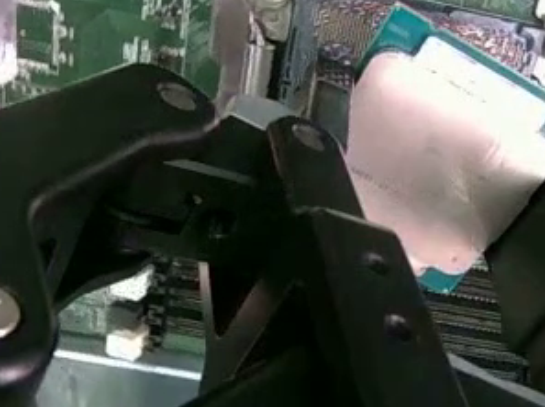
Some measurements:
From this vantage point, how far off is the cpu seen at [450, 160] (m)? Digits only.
0.141
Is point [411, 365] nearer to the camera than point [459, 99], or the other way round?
point [411, 365]
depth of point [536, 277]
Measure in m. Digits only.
0.130
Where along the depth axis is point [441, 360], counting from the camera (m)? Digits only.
0.074
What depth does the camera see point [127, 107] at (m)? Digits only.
0.100
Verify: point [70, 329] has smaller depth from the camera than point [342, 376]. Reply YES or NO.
NO
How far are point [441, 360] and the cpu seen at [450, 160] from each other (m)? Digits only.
0.073
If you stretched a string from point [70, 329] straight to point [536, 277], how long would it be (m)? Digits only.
0.146
